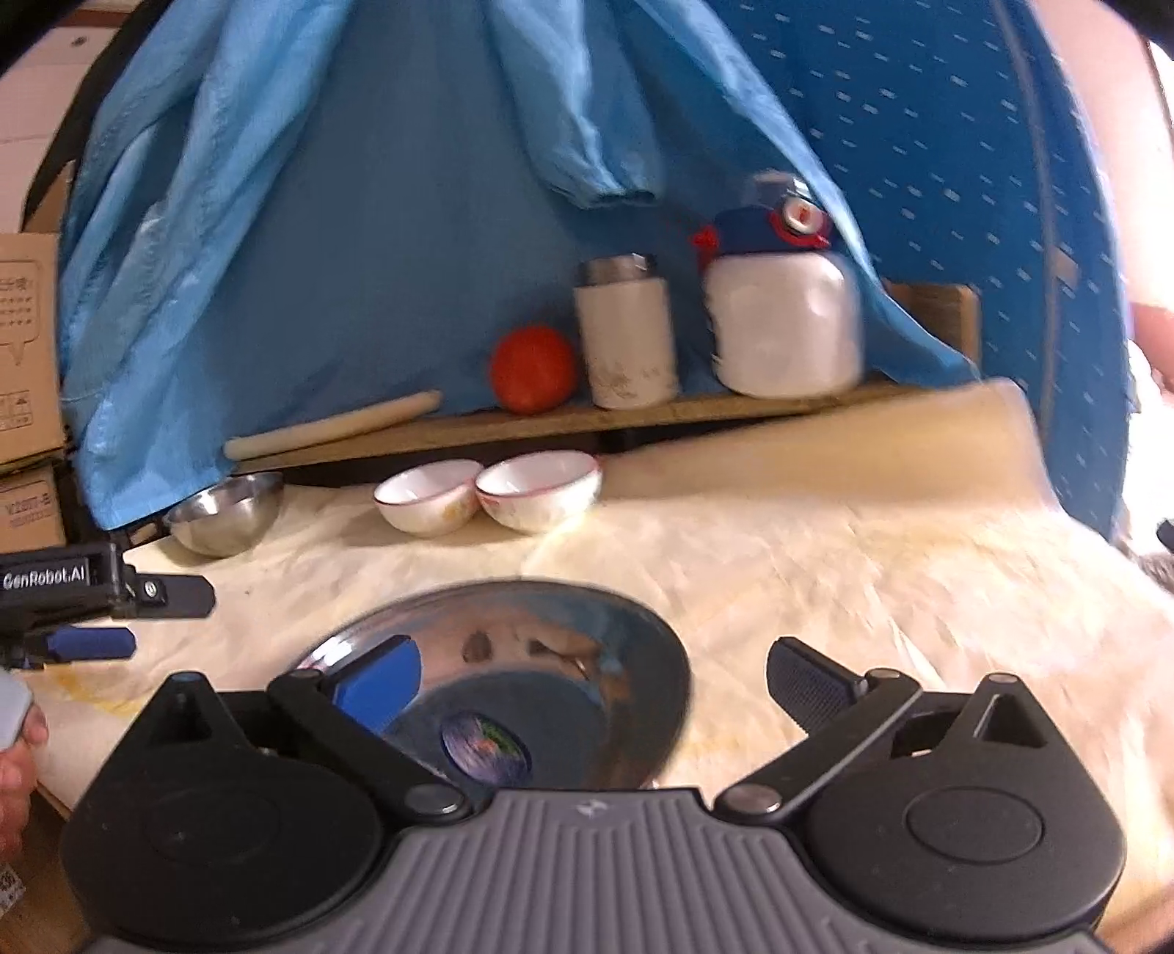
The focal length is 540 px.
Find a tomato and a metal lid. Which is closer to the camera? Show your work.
Tomato: pixel (533, 368), depth ≈ 39.2 cm
Metal lid: pixel (618, 271), depth ≈ 34.4 cm
Depths: 34.4 < 39.2
Closer to the camera: metal lid
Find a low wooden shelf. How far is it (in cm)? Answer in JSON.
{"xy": [698, 412], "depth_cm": 37.1}
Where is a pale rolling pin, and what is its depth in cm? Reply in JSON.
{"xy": [334, 434], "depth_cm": 44.8}
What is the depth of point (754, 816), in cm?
5.3
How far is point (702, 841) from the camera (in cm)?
4.9
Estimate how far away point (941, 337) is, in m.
0.341
